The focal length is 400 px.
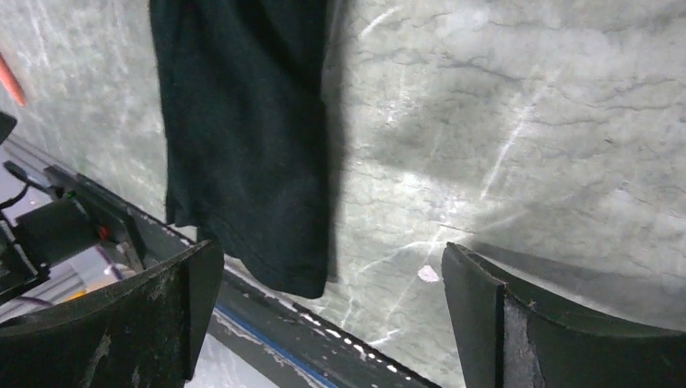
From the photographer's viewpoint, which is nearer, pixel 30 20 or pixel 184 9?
pixel 184 9

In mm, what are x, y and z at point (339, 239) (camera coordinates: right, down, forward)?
(-2, 23, 204)

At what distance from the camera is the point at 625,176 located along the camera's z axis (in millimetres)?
110

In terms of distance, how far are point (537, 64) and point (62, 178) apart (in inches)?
20.47

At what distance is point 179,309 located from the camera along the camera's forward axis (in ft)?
0.369

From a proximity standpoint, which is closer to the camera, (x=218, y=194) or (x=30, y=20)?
(x=218, y=194)

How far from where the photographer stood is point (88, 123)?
353mm

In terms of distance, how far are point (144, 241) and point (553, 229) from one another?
1.267ft

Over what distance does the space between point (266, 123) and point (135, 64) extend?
0.436 feet

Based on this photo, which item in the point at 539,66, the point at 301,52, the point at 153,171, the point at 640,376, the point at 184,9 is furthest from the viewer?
the point at 153,171

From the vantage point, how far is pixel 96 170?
39.9 cm

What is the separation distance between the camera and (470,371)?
0.377ft

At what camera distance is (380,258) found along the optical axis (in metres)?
0.190

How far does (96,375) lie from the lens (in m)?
0.075

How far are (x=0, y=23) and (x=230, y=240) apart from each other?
337mm

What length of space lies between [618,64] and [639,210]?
42mm

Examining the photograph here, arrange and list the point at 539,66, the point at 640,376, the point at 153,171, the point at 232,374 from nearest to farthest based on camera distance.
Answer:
the point at 640,376 < the point at 539,66 < the point at 153,171 < the point at 232,374

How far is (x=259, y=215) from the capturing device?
208 millimetres

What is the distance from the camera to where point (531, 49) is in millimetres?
111

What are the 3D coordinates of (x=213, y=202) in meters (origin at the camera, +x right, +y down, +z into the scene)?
(-0.076, 0.005, 0.235)

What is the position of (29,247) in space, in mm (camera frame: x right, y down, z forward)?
(-308, 53, 393)

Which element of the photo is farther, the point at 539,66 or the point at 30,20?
the point at 30,20

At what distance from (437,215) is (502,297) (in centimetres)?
6.9
